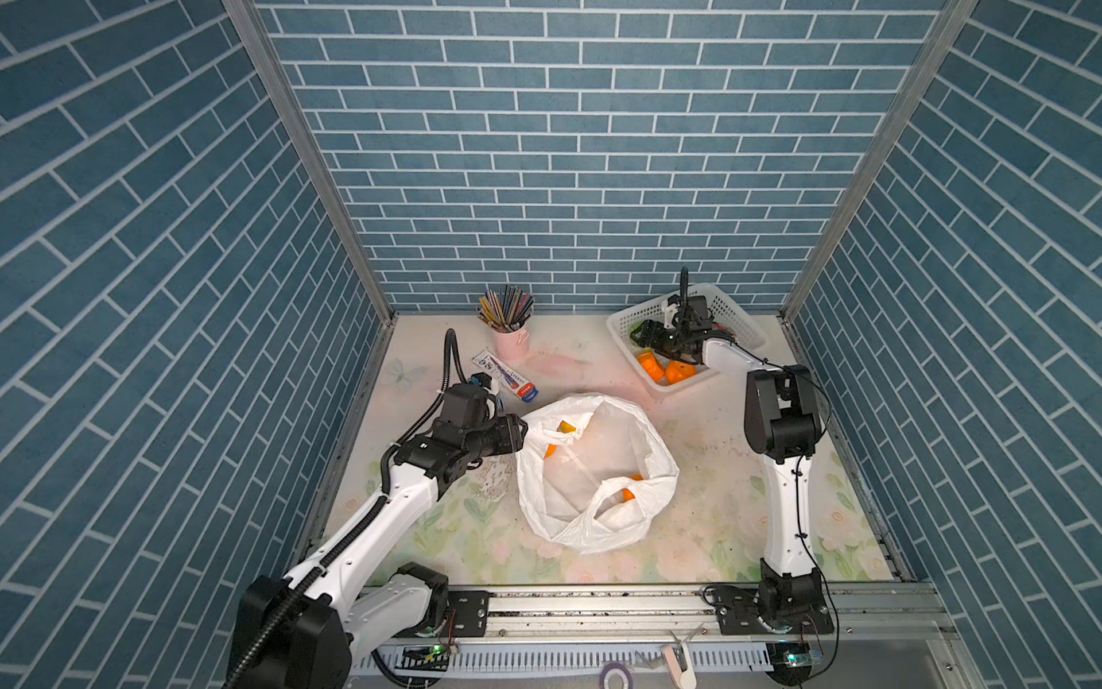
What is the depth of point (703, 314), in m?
0.89
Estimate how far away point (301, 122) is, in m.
0.84
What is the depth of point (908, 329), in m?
0.83
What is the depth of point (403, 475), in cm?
54.2
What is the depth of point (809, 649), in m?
0.72
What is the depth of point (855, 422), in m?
1.00
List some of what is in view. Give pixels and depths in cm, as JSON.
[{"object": "coloured pencils bunch", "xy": [508, 308], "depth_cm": 107.2}]
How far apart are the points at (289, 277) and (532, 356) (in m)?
0.57
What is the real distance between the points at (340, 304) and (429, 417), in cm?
57.5
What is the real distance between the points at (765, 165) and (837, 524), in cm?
77.4
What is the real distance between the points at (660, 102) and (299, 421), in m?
0.97
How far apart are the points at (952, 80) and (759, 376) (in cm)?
66.2
